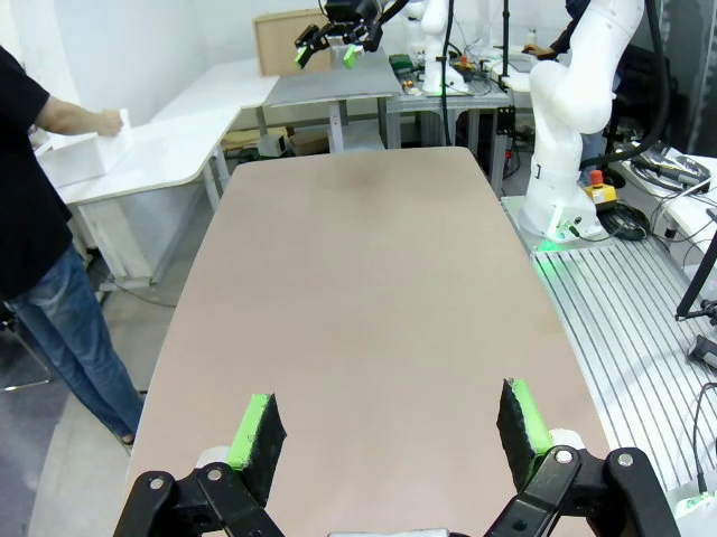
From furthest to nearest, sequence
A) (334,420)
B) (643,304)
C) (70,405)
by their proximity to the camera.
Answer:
1. (70,405)
2. (643,304)
3. (334,420)

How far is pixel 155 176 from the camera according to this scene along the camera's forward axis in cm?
105.5

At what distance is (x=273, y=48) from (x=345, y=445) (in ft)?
7.27

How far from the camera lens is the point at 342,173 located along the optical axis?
3.053 feet

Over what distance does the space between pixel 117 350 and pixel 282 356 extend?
1.69 m

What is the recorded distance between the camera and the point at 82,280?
958 millimetres

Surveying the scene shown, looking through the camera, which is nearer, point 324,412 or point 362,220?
point 324,412

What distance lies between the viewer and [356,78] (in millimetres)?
1890

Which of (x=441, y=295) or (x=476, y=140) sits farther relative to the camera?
(x=476, y=140)

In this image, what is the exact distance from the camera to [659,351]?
0.65 metres

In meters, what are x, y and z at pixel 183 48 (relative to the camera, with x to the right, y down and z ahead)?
(-1.316, -1.689, 2.463)

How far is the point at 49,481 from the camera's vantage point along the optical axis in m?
1.22

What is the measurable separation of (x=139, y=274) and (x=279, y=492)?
2.16 m

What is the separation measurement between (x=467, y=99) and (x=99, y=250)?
93.50 inches

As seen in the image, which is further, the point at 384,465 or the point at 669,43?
the point at 669,43

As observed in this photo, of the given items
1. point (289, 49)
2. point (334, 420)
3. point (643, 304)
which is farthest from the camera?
point (289, 49)

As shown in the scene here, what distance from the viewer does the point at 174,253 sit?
92.33 inches

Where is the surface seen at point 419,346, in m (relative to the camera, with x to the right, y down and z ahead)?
(0.080, 0.095, 0.550)

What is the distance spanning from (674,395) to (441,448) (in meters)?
0.51

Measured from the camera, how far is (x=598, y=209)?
38.11 inches

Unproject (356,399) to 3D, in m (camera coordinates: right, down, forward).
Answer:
(-0.006, 0.154, 0.493)

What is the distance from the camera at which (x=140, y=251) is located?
2.04 m

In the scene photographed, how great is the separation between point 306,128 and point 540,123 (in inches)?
102.78
